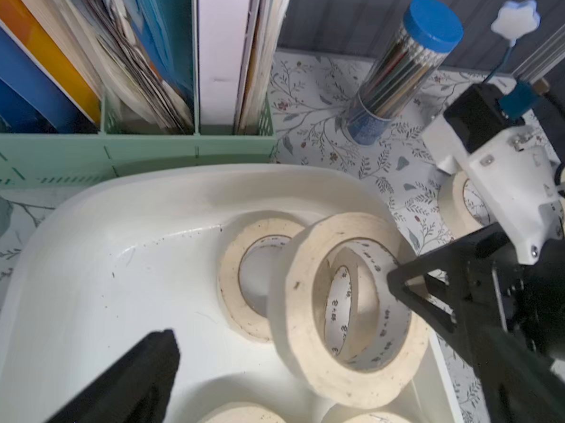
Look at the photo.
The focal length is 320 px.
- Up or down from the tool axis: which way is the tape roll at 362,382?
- Go down.
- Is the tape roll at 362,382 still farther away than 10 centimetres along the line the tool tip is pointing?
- no
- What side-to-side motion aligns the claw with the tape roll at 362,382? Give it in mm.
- Probably 26 millimetres to the right.
